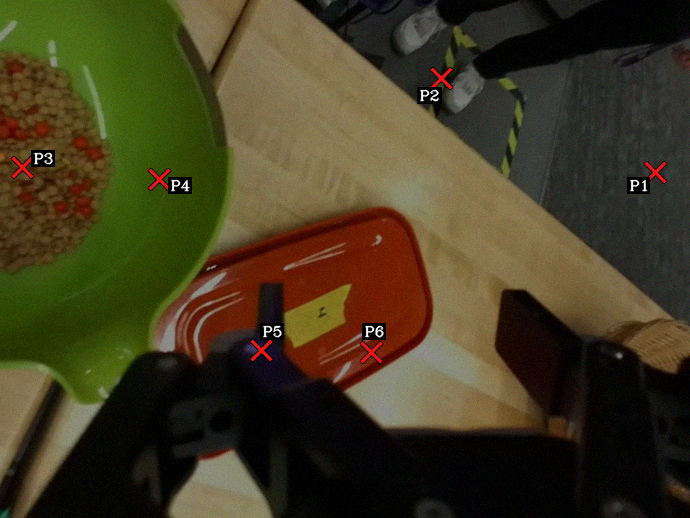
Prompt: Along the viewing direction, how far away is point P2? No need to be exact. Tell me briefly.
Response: Roughly 1.92 m from the viewpoint.

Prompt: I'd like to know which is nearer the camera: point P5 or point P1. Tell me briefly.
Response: Pretty sure it's point P5.

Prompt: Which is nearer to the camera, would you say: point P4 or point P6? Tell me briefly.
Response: Point P4 is in front.

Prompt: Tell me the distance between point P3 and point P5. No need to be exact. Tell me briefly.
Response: Just about 0.21 m.

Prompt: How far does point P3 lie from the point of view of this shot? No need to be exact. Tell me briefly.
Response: I'd say 0.26 m.

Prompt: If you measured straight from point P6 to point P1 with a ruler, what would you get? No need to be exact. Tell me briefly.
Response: It comes to 2.99 m.

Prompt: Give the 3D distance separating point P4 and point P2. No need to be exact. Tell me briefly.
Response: Approximately 1.80 m.

